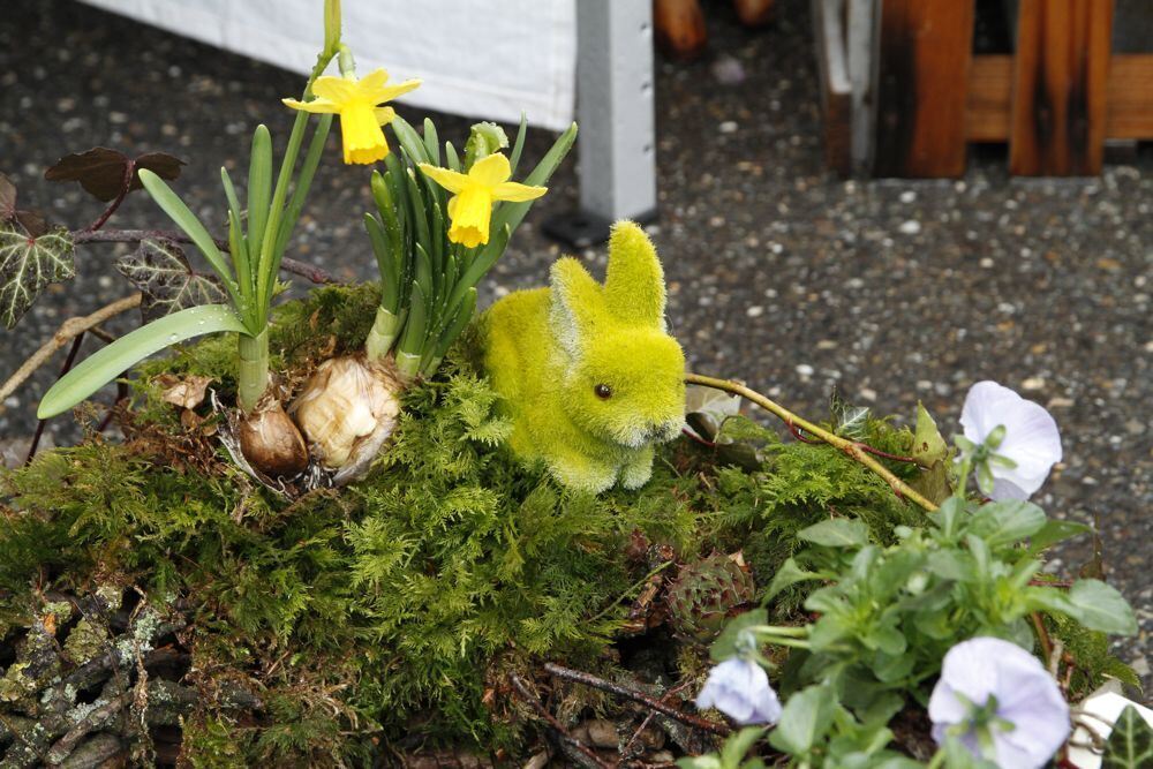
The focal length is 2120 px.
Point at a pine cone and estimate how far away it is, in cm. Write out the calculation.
Position in the image: (708, 596)
Opposite edges: (676, 632), (743, 558)
Span in the image = sqrt((743 - 676)^2 + (632 - 558)^2) = 100 px
Real span ≈ 4.3 cm
Distance = focal length * real span / span in the image = 2120 * 4.3 / 100 = 91.2 cm
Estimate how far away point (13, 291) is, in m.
0.962
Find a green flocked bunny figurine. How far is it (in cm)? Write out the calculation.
Position in the image: (590, 367)
Opposite edges: (583, 489), (620, 221)
Span in the image = sqrt((620 - 583)^2 + (489 - 221)^2) = 271 px
Real span ≈ 11.7 cm
Distance = focal length * real span / span in the image = 2120 * 11.7 / 271 = 91.5 cm
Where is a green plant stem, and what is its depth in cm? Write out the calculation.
Position in the image: (281, 194)
Opposite edges: (265, 321), (325, 51)
Span in the image = sqrt((325 - 265)^2 + (321 - 51)^2) = 277 px
Real span ≈ 11.8 cm
Distance = focal length * real span / span in the image = 2120 * 11.8 / 277 = 90.3 cm
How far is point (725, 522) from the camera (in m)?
0.958
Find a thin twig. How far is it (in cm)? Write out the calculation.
Position in the image: (183, 239)
Opposite edges: (75, 232), (338, 280)
Span in the image = sqrt((338 - 75)^2 + (280 - 232)^2) = 267 px
Real span ≈ 12.5 cm
Distance = focal length * real span / span in the image = 2120 * 12.5 / 267 = 99.3 cm
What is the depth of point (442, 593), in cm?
91.0
